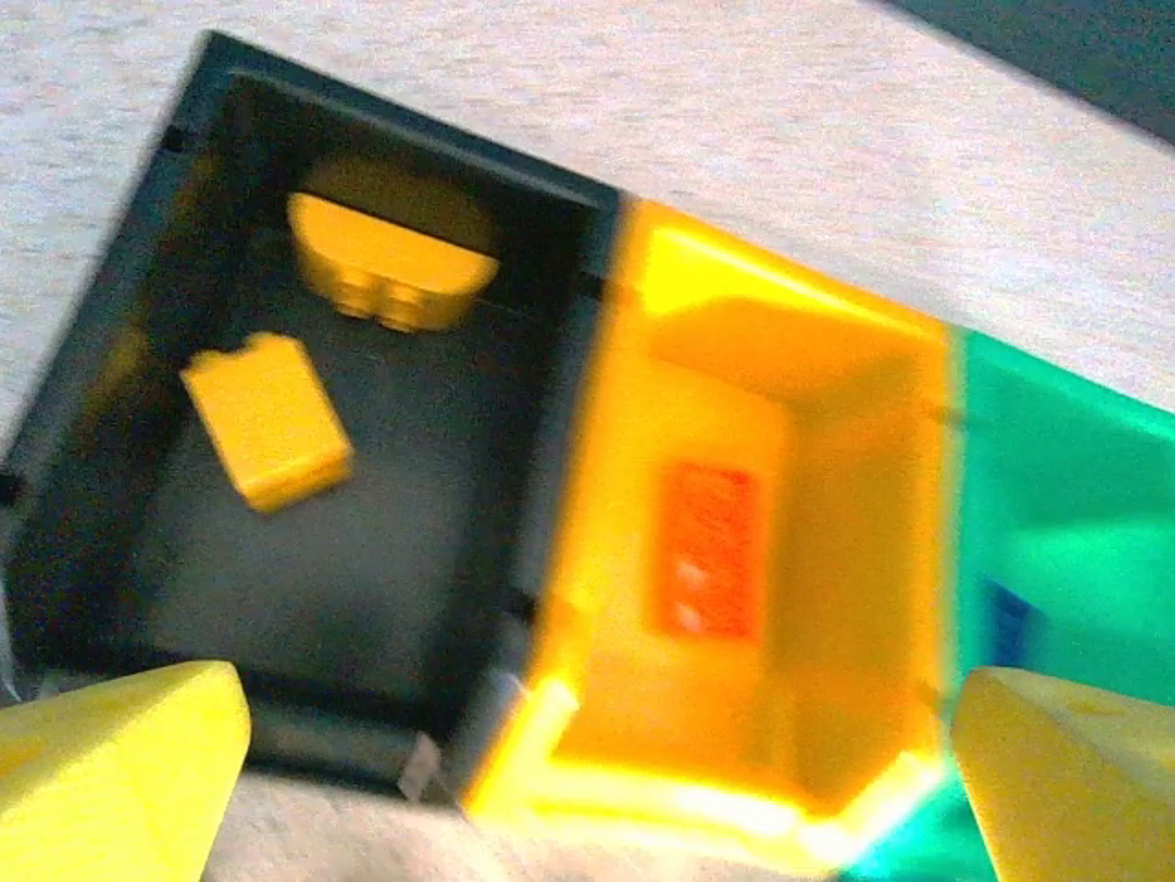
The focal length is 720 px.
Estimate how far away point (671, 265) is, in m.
0.223
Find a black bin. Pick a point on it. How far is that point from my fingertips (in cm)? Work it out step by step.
Where the fingertips would meet: pixel (597, 702), depth ≈ 9.3 cm
Black bin: pixel (395, 588), depth ≈ 23.6 cm
Forward = object depth - fingertip depth = 23.6 - 9.3 = 14.3 cm
Right of the fingertips ≈ -6.5 cm
Down from the fingertips ≈ 1.5 cm
Total distance = sqrt(forward^2 + right^2 + down^2) = sqrt(14.3^2 + (-6.5)^2 + 1.5^2) = 15.8 cm
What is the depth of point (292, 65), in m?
0.186
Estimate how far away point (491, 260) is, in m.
0.240
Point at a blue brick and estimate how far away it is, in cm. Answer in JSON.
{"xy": [1001, 616], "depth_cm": 28.6}
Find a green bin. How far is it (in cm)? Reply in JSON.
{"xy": [1084, 517], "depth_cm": 29.7}
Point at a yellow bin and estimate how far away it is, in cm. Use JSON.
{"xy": [845, 441], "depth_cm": 26.5}
